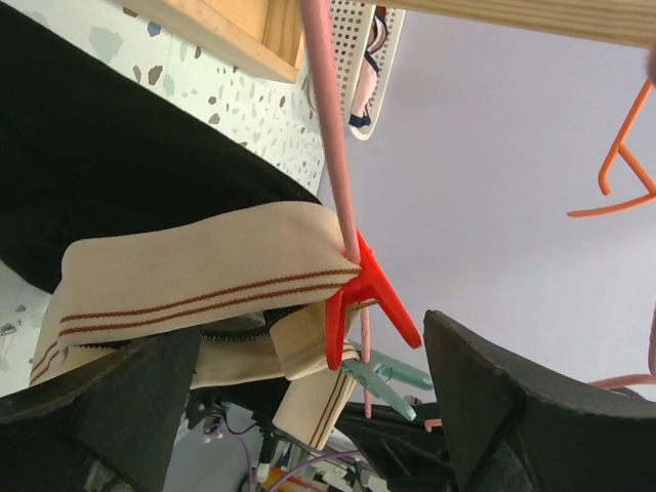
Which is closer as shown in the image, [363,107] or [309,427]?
[309,427]

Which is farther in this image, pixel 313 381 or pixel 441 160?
pixel 441 160

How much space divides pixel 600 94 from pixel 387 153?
1.322 feet

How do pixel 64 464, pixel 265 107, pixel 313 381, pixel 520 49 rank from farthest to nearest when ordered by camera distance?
pixel 520 49, pixel 265 107, pixel 313 381, pixel 64 464

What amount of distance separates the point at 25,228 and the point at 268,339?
5.07 inches

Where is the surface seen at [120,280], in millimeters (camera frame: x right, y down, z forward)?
(-71, 10, 132)

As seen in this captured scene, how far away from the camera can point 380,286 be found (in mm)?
126

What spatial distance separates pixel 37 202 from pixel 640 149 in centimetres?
87.3

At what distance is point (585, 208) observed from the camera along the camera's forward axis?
75.9cm

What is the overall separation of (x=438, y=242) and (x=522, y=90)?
333 mm

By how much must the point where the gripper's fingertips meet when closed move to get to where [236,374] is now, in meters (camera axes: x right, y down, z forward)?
(-0.041, 0.038, 0.051)

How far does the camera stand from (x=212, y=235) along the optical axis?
0.440ft

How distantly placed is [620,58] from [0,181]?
914mm

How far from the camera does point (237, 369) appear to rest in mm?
199

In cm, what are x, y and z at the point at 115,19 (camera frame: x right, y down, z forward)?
(-15.6, -16.3, 28.0)

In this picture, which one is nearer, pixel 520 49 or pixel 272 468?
pixel 520 49

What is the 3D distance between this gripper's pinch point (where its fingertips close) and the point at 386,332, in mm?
760

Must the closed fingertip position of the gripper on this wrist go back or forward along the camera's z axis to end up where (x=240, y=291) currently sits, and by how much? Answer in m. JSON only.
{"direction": "back", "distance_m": 0.024}

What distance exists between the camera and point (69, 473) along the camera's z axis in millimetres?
72

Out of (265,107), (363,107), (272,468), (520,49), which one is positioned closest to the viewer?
(265,107)

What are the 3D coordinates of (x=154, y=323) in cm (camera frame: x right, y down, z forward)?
(-5.6, 2.3, 12.4)

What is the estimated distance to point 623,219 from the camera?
743 millimetres

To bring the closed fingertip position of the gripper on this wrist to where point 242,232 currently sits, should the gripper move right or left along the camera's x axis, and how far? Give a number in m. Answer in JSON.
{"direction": "left", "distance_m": 0.022}

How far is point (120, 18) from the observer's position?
0.284 meters

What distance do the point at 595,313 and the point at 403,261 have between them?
1.267 ft

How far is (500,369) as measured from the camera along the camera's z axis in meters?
0.087

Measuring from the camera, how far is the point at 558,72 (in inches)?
29.24
